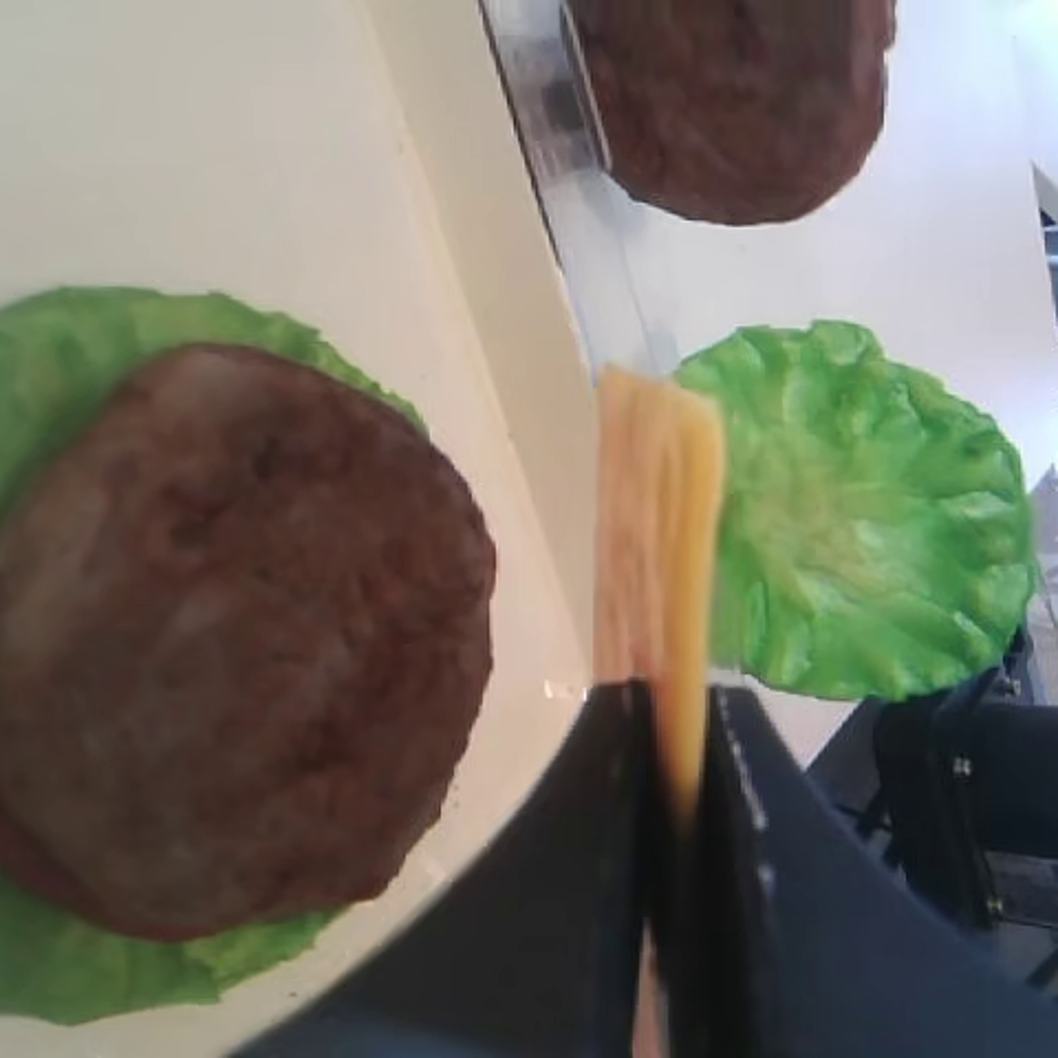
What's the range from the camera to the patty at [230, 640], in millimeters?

Roughly 165mm.

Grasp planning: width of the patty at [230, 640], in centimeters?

Roughly 8.5cm.

